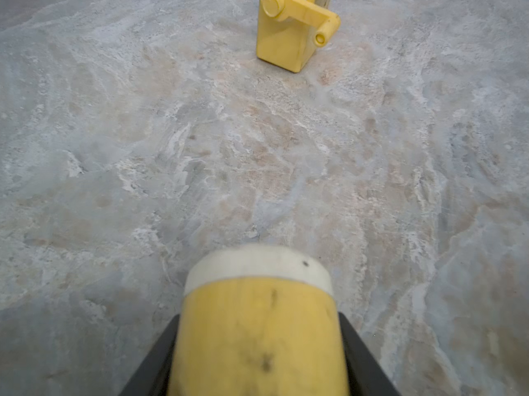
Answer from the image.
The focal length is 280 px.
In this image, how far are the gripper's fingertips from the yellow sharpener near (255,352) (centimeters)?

I estimate 4.2 centimeters.

